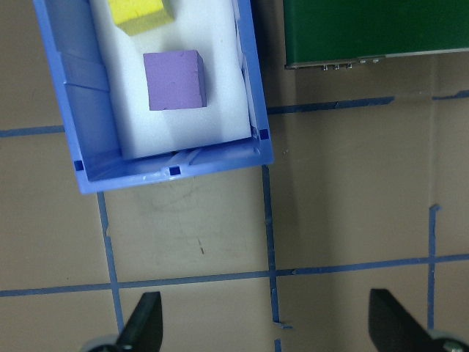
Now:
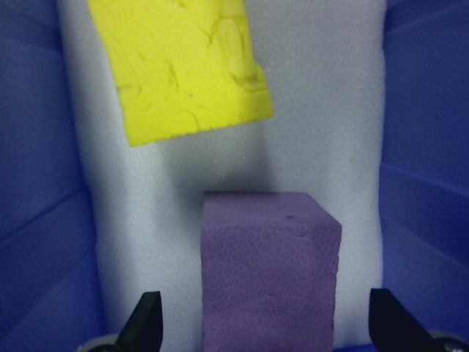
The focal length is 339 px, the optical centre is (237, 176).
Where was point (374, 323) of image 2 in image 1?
on the gripper
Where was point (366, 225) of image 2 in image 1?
[234, 72]
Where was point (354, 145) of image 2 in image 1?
[222, 34]
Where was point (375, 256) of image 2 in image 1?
[241, 88]
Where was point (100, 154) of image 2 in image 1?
[110, 47]
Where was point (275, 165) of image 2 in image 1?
[187, 46]
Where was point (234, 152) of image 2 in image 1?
[168, 41]
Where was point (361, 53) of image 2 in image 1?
out of view
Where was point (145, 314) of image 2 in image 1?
on the gripper
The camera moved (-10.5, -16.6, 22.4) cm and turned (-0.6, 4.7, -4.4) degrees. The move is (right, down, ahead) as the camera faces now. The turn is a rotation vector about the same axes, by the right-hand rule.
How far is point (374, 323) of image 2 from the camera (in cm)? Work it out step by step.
In image 1: it moves with the camera, so can't triangulate
Estimated depth: about 13.4 cm
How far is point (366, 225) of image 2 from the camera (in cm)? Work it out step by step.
In image 1: (234, 72)
Lens distortion: small
Corrected for the turn = (234, 72) rotated by (0.6, -4.7, 4.4) degrees = (214, 67)
Shift in y = 67 - 225 = -158 px
Pixels from centre = 67 - 176 = -109 px
Depth = (focal length * move down - pixels from centre * move ahead) / shift = (339 * (-16.6) - (-109) * 22.4) / (-158) = (-5627.4 - (-2441.6)) / (-158) = -3185.8 / (-158) = 20.2 cm
